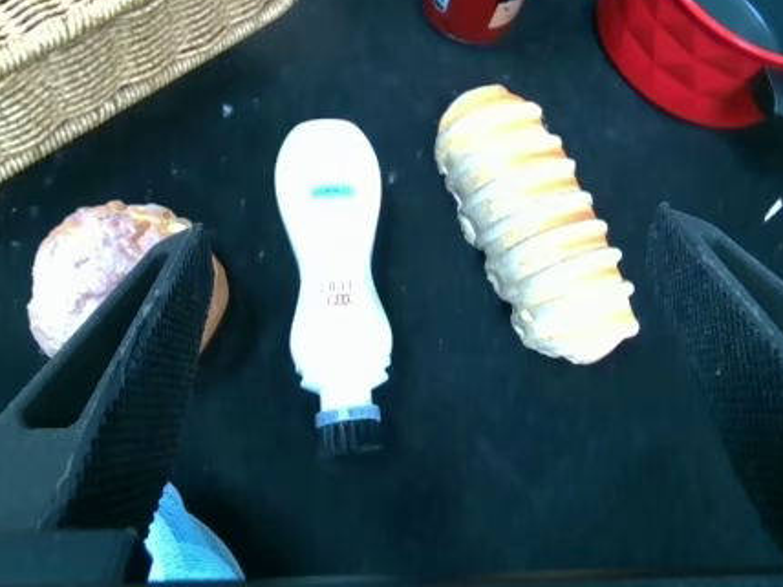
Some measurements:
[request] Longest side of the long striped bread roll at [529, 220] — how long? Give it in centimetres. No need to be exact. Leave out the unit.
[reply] 14
